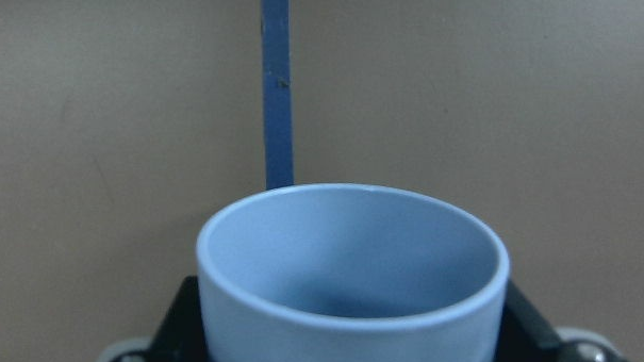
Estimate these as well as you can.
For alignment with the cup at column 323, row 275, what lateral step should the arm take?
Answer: The left/right displacement of the cup at column 323, row 275 relative to the tool tip is 0.6cm left.
